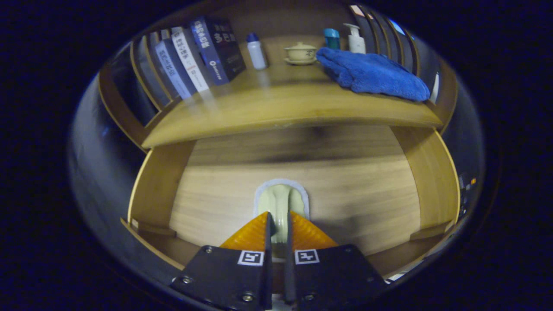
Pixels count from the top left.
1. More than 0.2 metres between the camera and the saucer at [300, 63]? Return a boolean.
true
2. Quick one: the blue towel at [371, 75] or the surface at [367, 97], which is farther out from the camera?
the surface at [367, 97]
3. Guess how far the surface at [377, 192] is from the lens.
0.191 metres
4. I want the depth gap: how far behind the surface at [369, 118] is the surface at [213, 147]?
0.186 metres
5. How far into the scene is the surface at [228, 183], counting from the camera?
0.247 metres
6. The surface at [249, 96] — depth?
0.189 metres
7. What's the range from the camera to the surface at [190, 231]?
0.195 metres
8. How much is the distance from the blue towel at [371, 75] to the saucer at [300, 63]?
0.209 metres
